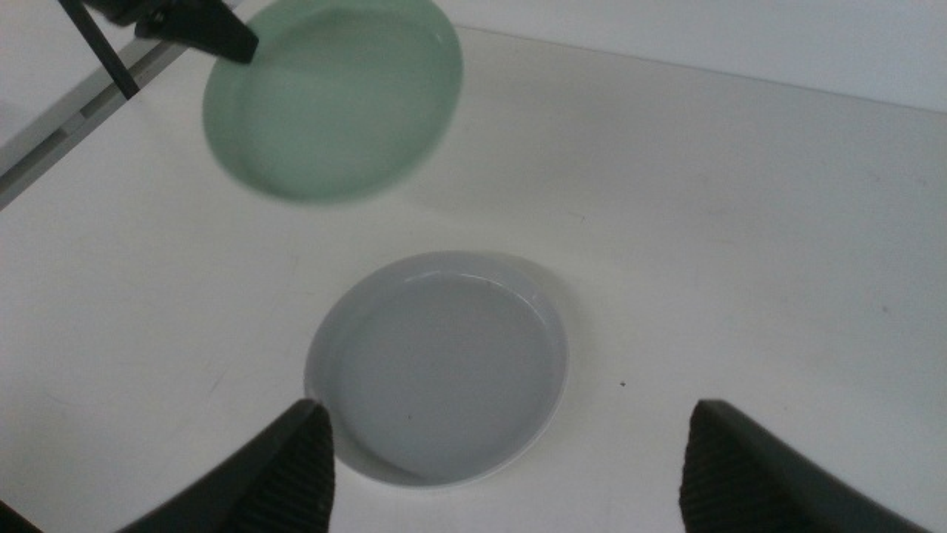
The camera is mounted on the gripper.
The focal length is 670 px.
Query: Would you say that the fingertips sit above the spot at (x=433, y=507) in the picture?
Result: yes
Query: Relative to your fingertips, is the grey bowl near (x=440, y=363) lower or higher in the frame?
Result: higher
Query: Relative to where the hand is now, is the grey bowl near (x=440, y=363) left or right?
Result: left
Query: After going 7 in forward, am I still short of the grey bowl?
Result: yes
